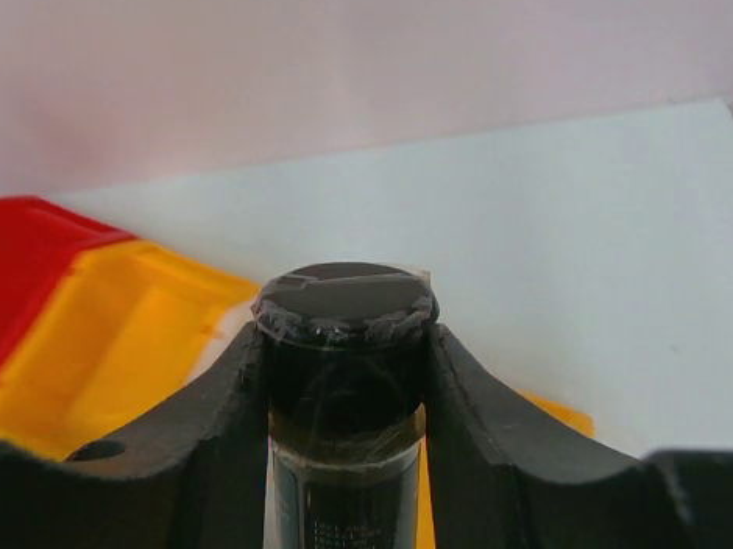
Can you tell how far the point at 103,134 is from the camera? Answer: 49.1 cm or so.
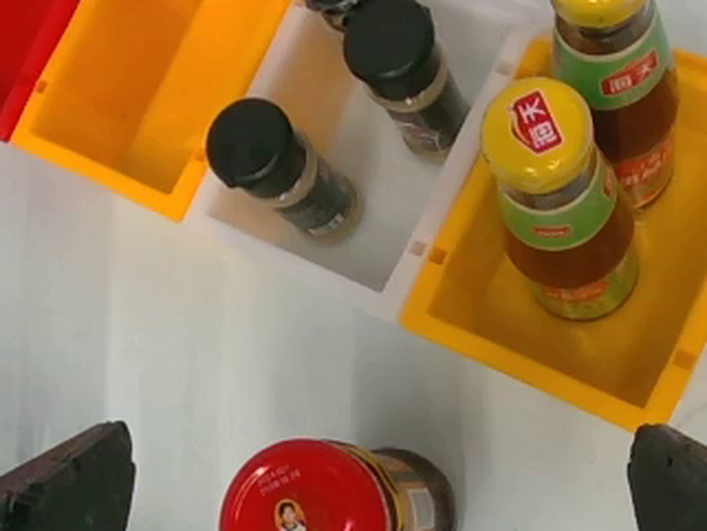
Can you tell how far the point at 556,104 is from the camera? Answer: 25.4 cm or so.
